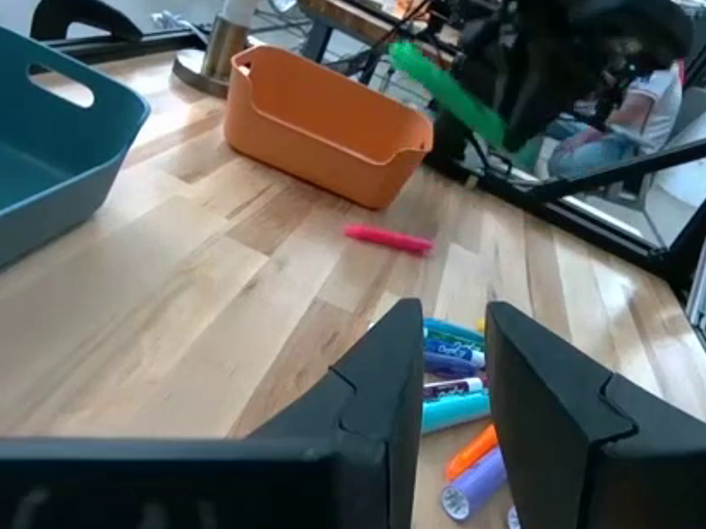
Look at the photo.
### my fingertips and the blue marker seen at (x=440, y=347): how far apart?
29 centimeters.

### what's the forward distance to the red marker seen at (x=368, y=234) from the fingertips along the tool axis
38 centimeters.

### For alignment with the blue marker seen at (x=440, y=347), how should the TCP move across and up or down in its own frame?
Right 1 centimeter, down 16 centimeters.

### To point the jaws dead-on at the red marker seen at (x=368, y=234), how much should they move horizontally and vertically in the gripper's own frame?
Move 5 centimeters left and 12 centimeters down.

